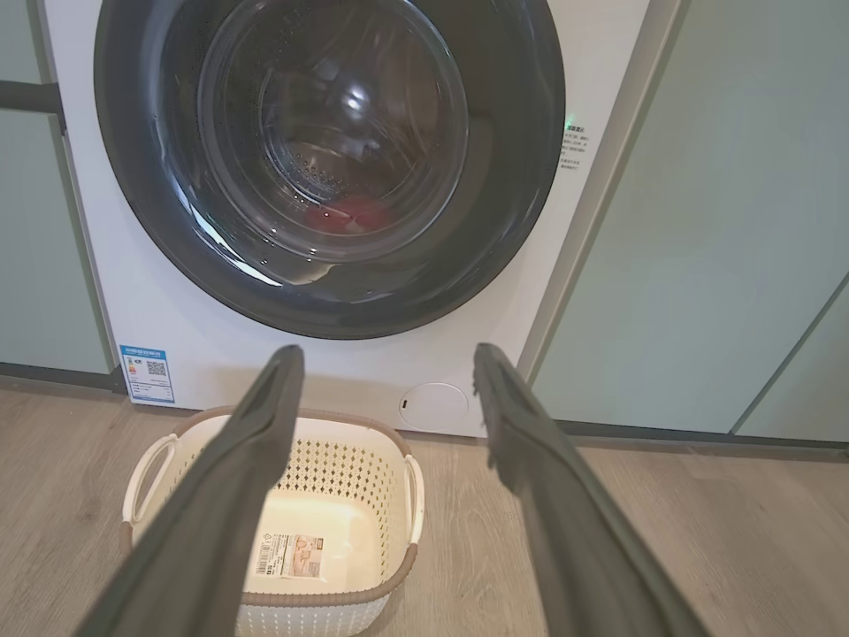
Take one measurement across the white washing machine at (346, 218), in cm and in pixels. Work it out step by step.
True span ≈ 60.4 cm
Endpoints: (84, 218), (571, 218)
Apparent span = 571 - 84 = 487 px
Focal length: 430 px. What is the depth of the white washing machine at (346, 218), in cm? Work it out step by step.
Distance = focal length × true span / apparent span = 430 × 60.4 / 487 = 53.3 cm
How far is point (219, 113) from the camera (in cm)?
48.3
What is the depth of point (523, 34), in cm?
41.2
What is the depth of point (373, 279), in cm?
54.1
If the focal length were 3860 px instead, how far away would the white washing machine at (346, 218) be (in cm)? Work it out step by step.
Distance = focal length × true span / apparent span = 3860 × 60.4 / 487 = 478.7 cm
